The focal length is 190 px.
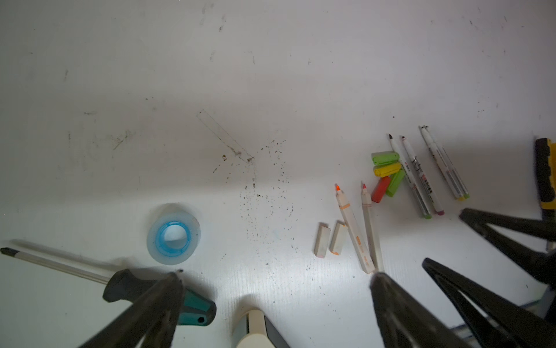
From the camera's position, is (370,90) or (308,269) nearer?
(308,269)

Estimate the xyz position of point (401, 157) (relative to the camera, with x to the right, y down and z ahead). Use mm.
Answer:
(191, -24, 298)

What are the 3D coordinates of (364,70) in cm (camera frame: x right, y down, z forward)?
(13.7, -15.2, 30.4)

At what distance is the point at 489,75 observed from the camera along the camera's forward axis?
0.37 m

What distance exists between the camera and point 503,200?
34.7 centimetres

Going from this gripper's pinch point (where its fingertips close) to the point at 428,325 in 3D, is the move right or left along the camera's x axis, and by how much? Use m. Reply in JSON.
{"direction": "right", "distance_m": 0.050}

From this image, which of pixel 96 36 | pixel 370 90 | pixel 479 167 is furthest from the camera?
pixel 479 167

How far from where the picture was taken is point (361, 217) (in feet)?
0.92

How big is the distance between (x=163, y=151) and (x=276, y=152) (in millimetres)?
138

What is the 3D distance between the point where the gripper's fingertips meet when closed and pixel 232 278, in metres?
0.17

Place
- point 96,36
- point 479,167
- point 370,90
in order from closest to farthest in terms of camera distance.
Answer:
point 96,36, point 370,90, point 479,167

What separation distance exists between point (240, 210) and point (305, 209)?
87mm

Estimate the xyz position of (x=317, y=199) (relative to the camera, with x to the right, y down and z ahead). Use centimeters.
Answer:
(5.5, 3.3, 26.8)

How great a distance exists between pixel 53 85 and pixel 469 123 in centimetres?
60.1

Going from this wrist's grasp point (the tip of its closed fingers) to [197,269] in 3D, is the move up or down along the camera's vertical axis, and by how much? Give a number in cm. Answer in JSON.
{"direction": "down", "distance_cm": 5.4}

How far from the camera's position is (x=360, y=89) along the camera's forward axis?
29.9 centimetres

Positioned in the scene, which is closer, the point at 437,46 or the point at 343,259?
the point at 343,259

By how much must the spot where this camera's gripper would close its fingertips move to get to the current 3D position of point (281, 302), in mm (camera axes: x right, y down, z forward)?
(6, 101, 152)

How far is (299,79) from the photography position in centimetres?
27.8

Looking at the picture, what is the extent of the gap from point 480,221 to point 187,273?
12.20 inches

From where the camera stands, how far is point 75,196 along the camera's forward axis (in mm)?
207

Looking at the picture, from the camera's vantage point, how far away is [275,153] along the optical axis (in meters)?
0.26

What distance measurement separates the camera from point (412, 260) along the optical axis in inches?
11.59

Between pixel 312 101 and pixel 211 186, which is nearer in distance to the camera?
pixel 211 186

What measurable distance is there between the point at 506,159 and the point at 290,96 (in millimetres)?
423

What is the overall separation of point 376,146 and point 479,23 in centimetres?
34.3

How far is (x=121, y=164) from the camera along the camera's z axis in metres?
0.22
